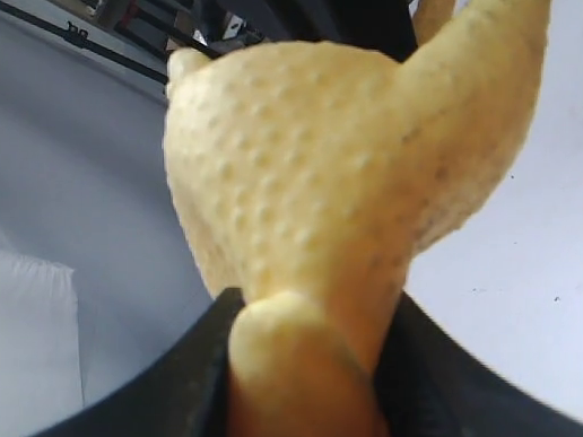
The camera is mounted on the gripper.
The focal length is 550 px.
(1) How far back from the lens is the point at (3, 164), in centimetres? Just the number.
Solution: 82.8
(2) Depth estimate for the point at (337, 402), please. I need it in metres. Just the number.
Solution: 0.084
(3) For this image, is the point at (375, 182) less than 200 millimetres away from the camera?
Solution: Yes
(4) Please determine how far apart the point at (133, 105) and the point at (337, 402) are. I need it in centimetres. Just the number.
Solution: 99.4
